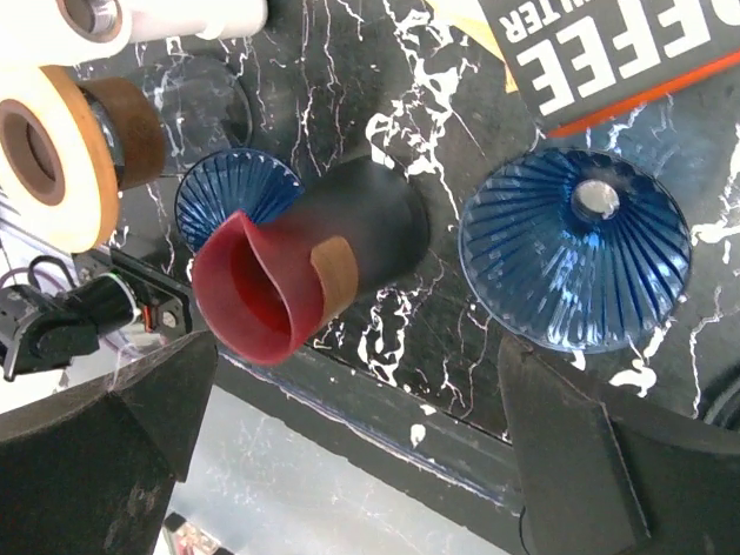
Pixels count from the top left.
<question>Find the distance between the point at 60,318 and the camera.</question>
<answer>0.499 m</answer>
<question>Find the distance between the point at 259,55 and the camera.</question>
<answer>0.355 m</answer>
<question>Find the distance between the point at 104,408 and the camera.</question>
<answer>0.090 m</answer>
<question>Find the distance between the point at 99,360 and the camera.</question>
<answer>0.712 m</answer>
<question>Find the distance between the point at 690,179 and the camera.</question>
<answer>0.246 m</answer>
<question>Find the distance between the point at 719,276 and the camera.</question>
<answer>0.257 m</answer>
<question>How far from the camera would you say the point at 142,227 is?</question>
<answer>0.525 m</answer>
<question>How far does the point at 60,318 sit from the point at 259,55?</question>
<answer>0.330 m</answer>
